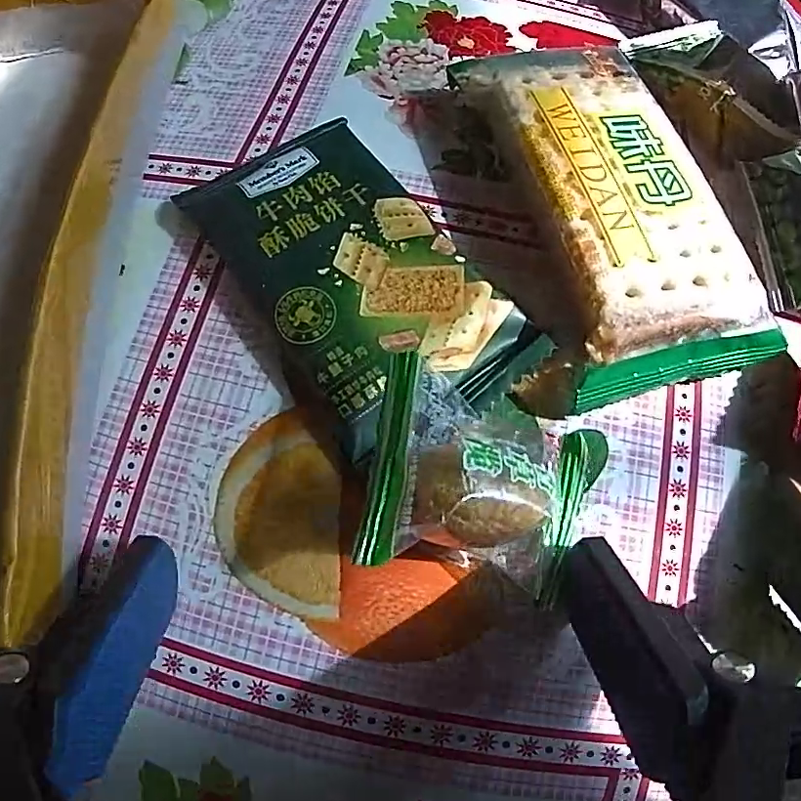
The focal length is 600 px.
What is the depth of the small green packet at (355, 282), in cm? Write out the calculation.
Physical size: about 4.5 cm
Edge pixels: (277, 337), (435, 228)
Size in the image = sqrt((435 - 277)^2 + (337 - 228)^2) = 192 px
Depth = focal length * physical size / size in the image = 600 * 4.5 / 192 = 14.1 cm
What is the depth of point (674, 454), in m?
0.129
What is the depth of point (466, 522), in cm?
10.6
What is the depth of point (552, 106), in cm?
14.3
